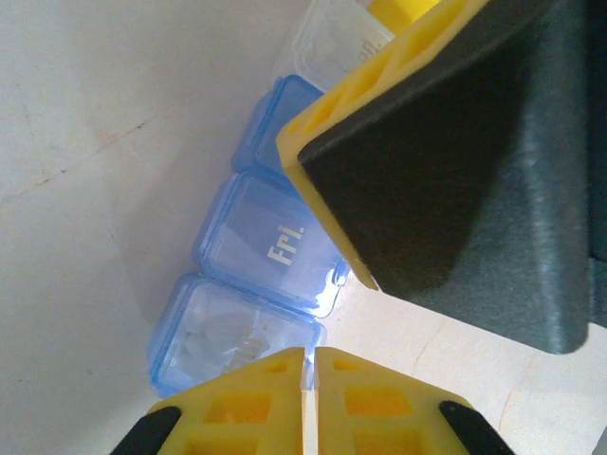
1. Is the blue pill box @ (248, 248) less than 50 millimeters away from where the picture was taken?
No
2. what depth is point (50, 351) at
It's about 91 millimeters away.
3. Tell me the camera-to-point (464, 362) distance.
It's 158 millimeters away.
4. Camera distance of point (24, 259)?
It's roughly 88 millimeters from the lens.
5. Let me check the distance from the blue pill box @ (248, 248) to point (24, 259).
Straight line: 53 millimeters.
